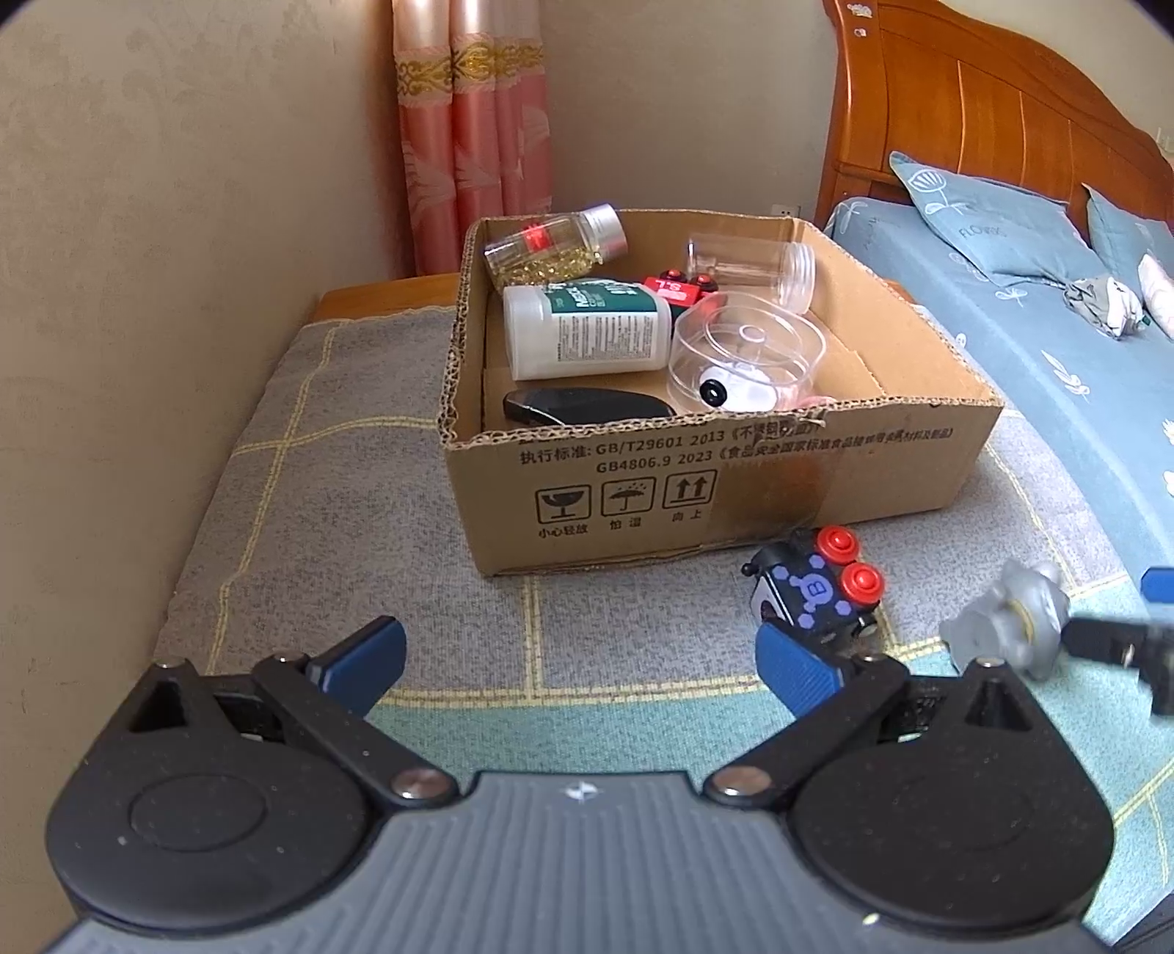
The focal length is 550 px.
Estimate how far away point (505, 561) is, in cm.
22.2
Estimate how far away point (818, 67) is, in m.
0.970
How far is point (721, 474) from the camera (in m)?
0.202
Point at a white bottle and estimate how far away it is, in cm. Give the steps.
Position in the image: (588, 326)
Endpoints: (505, 333), (671, 320)
Size in pixels = √((671 − 505)² + (333 − 320)²) = 167 px
Physical size ≈ 8.5 cm
Depth = focal length × physical size ÷ size in pixels = 550 × 8.5 ÷ 167 = 28.0 cm
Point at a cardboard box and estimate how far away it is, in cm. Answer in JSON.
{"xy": [910, 419], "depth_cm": 19.6}
